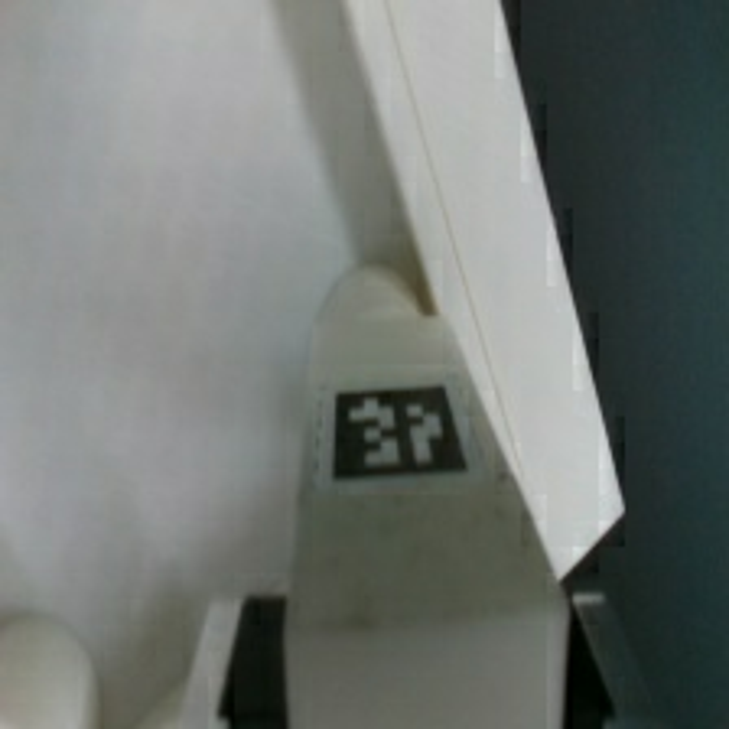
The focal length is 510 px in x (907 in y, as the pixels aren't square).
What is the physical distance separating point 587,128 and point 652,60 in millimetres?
20

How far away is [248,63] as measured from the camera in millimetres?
128

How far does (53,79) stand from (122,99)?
0.016 meters

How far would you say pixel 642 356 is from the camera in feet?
0.507

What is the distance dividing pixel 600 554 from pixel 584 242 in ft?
0.194

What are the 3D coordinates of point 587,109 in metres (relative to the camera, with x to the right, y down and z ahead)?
(0.059, -0.038, 0.140)

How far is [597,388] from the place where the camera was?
0.155 m

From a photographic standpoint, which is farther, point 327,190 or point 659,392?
point 659,392

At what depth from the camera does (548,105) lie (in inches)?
5.46

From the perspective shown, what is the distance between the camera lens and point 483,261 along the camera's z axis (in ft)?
0.381

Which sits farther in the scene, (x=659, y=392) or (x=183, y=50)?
(x=659, y=392)

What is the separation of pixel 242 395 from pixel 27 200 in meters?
0.059

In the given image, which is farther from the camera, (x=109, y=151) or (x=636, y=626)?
(x=636, y=626)

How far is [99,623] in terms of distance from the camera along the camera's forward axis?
0.152 meters

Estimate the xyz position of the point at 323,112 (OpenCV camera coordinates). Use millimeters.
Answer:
(-12, -36, 132)

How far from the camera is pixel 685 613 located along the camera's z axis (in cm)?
17.3

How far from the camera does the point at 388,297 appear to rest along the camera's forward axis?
0.131m
